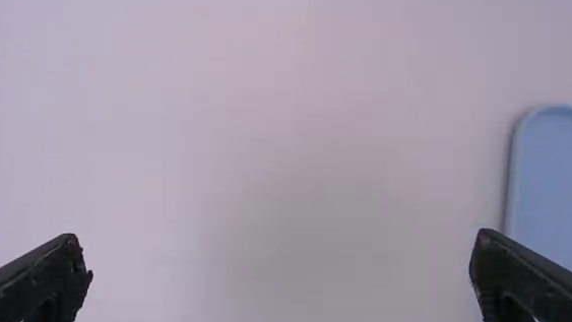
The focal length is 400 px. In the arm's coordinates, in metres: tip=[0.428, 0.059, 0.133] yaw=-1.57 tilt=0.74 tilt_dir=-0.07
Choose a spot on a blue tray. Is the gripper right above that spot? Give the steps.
Blue tray: at (553, 197)
Where the gripper would land: (263, 237)
Offset right in the image ≈ 0.198 m
Offset up in the image ≈ 0.023 m
Image right, in the arm's axes = (cos(yaw), sin(yaw)) = (cos(-1.57), sin(-1.57)) = (0.001, -1.000)
Image up, in the arm's axes = (-sin(yaw), cos(yaw)) = (1.000, 0.001)
Move = offset right × image right + offset up × image up = 0.198 × (0.001, -1.000) + 0.023 × (1.000, 0.001) = (0.023, -0.198) m
Goal = tip + move = (0.428, 0.059) + (0.023, -0.198) = (0.451, -0.139) m
Distance to move = √(0.023² + (-0.198)²) = 0.199 m
Lined up (within 0.02 m)? 0.199 ≥ 0.02, so no
